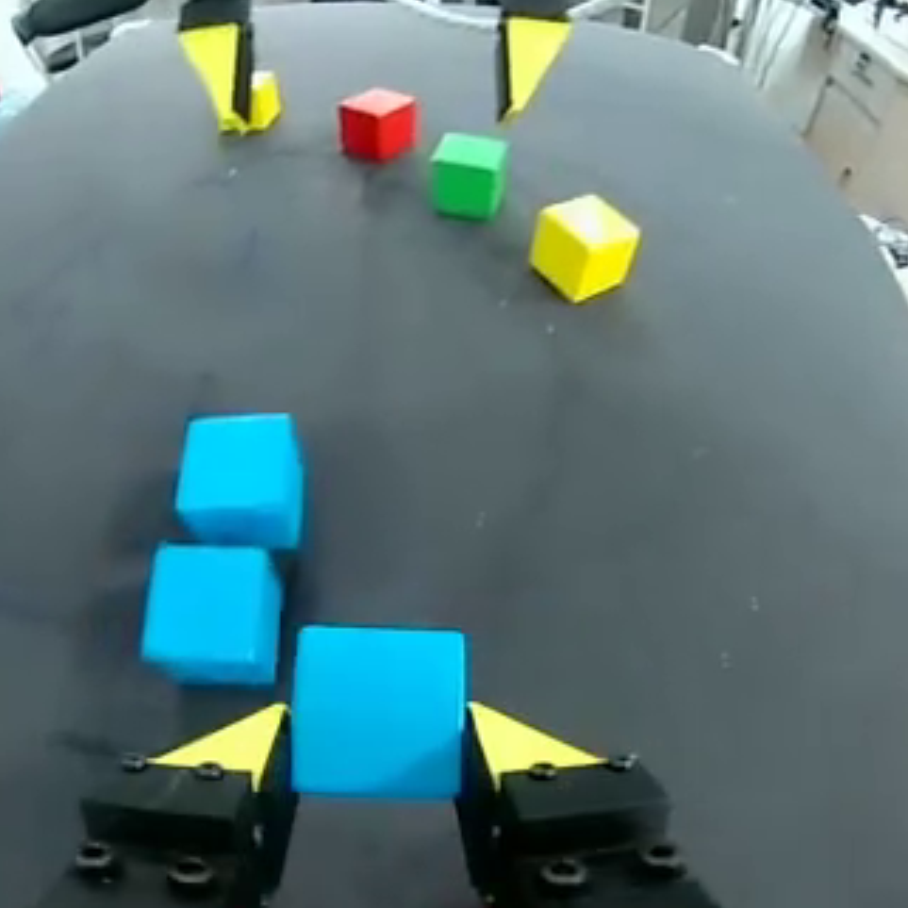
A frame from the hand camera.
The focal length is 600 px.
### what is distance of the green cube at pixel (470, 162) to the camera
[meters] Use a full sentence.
The distance between the lens and the green cube at pixel (470, 162) is 0.236 meters.

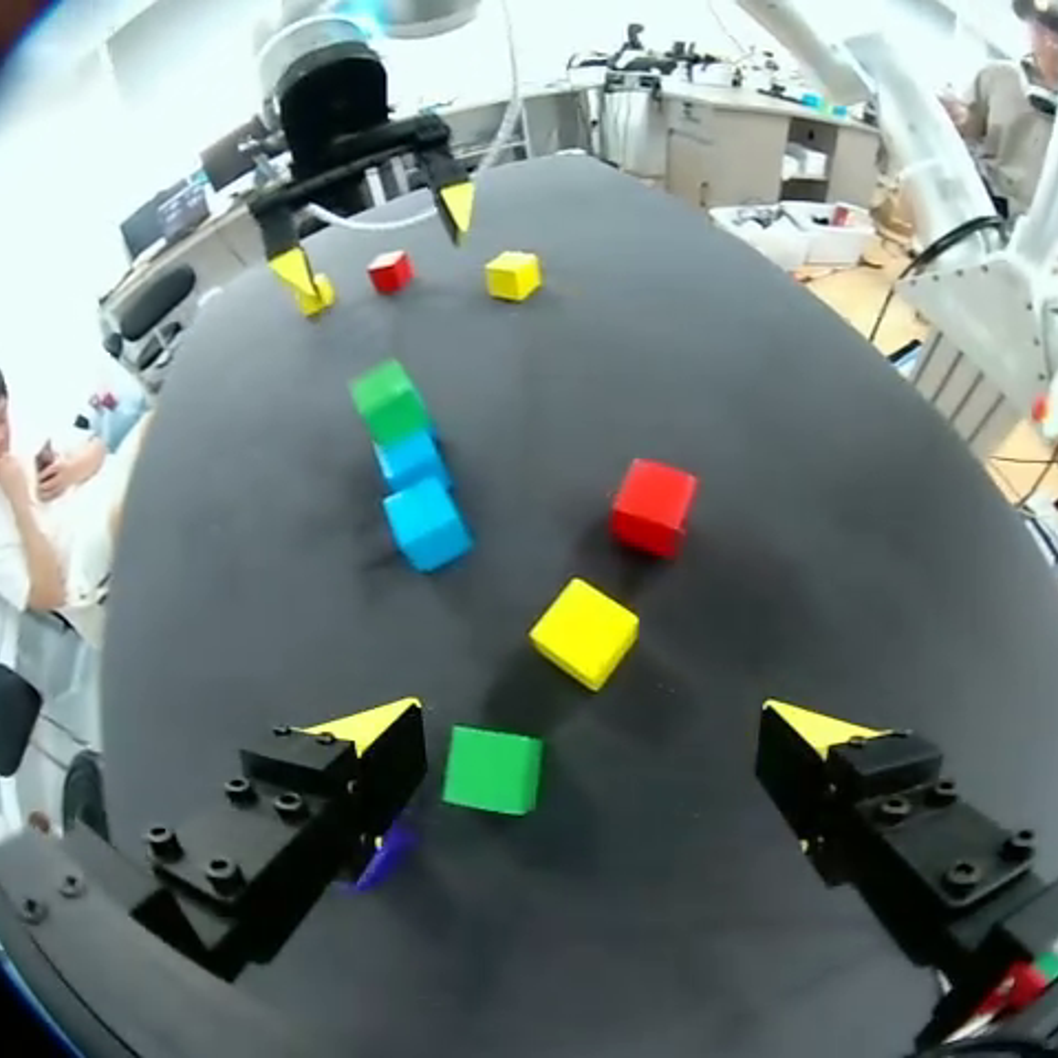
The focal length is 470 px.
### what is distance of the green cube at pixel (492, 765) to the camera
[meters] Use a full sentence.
The distance between the lens and the green cube at pixel (492, 765) is 0.155 meters.

